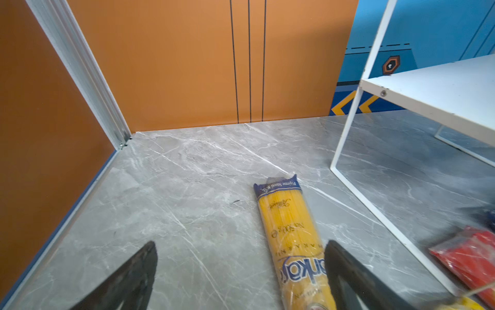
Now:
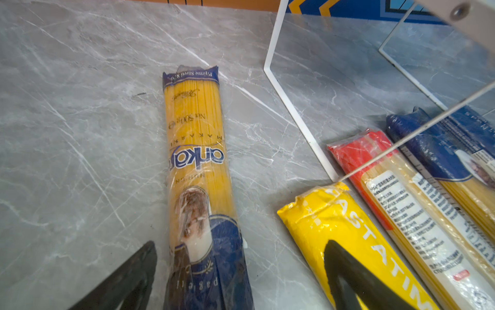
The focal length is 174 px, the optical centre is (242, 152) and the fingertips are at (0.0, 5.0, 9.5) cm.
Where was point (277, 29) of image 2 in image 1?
[344, 134]
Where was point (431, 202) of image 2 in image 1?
out of view
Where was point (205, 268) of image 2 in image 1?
out of view
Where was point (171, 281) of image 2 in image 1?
out of view
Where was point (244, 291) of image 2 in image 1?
out of view
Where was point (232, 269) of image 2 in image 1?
out of view
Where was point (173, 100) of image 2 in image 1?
[270, 209]
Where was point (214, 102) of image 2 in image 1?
[305, 210]
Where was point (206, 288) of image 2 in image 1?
out of view
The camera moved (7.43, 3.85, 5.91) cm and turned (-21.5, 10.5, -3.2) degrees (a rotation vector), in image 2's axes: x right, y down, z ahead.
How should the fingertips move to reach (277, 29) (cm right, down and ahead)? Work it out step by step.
In image 1: (344, 134)
Lens distortion: small, but non-square pixels can throw off triangulation
Depth: about 24.9 cm
Right of the camera: about 5.1 cm
Down from the camera: about -16.5 cm
From the fingertips = (right, down, depth) - fingertips = (5.1, -16.5, 24.9) - (0.0, 5.0, 9.5) = (5.1, -21.5, 15.4) cm
Would the fingertips close on that exact spot? no
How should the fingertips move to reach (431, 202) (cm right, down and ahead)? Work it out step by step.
In image 1: out of view, so can't triangulate
Depth: about 18.5 cm
Right of the camera: about 20.3 cm
Down from the camera: about 5.0 cm
From the fingertips = (right, down, depth) - fingertips = (20.3, 5.0, 18.5) - (0.0, 5.0, 9.5) = (20.3, 0.0, 9.0) cm
Would the fingertips close on that exact spot? no
